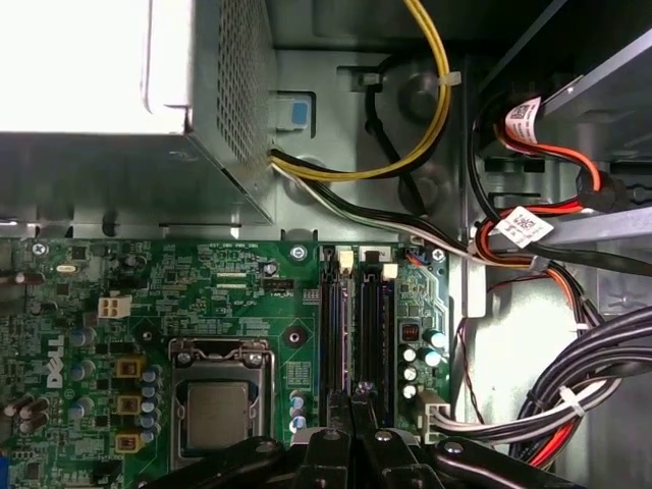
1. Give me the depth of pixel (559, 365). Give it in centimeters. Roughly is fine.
16
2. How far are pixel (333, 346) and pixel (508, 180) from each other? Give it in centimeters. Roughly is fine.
13
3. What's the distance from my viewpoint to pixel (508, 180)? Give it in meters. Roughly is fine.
0.22
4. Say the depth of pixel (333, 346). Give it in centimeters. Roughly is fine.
21
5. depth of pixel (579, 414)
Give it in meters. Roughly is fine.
0.15
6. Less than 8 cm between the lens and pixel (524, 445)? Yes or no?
no
